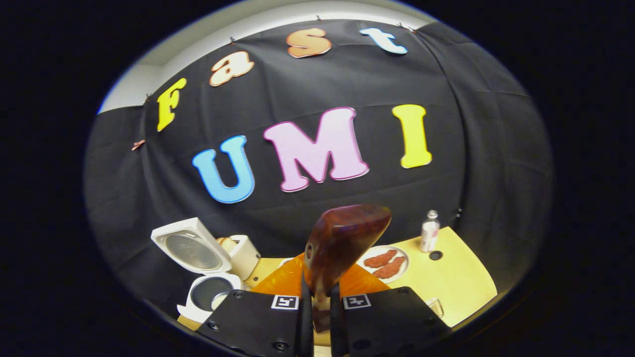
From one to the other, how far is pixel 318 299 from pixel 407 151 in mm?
705

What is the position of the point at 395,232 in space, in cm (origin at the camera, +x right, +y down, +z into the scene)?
(40.1, 29.3, 71.8)

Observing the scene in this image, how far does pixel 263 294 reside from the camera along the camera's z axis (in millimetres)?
61

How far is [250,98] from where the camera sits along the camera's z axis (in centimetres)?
54.1

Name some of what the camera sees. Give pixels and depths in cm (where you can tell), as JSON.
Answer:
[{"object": "wooden spoon", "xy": [342, 243], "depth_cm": 5.8}, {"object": "table", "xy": [461, 282]}]

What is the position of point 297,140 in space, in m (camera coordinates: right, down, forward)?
(-0.080, -0.188, 0.590)

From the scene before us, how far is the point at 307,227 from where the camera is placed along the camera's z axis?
0.709 meters

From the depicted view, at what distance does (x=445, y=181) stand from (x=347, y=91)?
2.316 feet

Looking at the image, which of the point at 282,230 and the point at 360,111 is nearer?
the point at 360,111

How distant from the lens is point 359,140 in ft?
1.952

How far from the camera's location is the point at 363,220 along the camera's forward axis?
6.2 centimetres

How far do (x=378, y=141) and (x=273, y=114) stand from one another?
442 millimetres

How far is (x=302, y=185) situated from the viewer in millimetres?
645

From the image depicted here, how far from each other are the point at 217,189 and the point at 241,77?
0.615 meters

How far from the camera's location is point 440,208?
0.695m

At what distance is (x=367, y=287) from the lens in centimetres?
7.3

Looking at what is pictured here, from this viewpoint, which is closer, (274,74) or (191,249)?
(191,249)

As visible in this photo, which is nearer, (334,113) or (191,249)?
(191,249)
